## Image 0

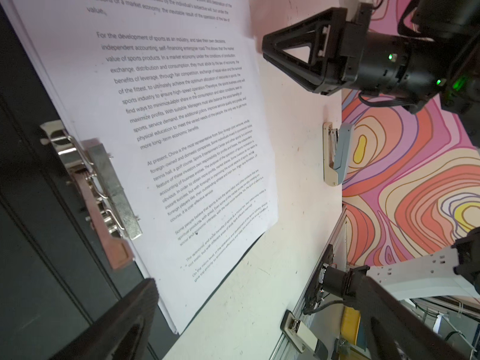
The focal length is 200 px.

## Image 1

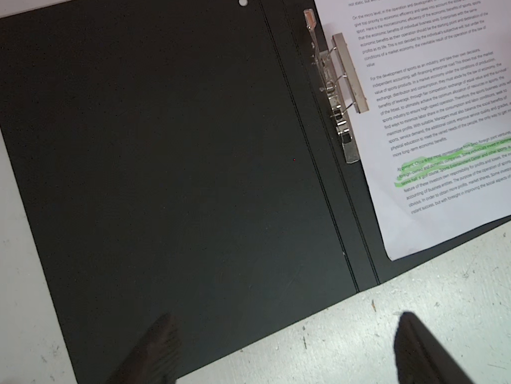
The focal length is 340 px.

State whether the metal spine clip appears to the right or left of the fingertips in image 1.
right
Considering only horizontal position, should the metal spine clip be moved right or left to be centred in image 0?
right
